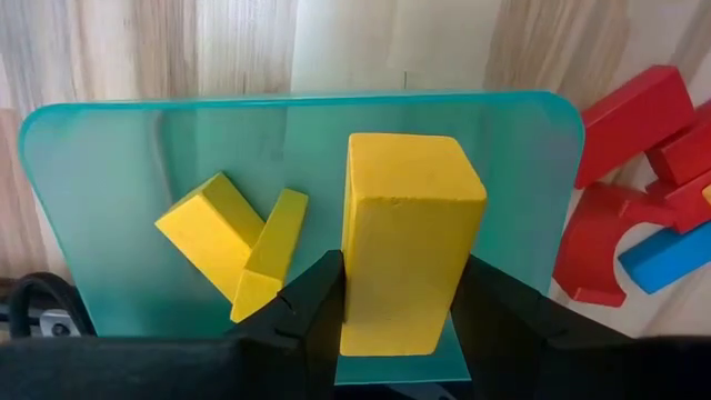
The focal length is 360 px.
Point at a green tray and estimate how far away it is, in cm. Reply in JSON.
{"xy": [100, 177], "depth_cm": 18.8}
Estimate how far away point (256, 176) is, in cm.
19.2
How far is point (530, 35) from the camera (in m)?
0.16
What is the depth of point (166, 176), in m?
0.19
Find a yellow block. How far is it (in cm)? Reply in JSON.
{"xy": [410, 232], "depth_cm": 7.8}
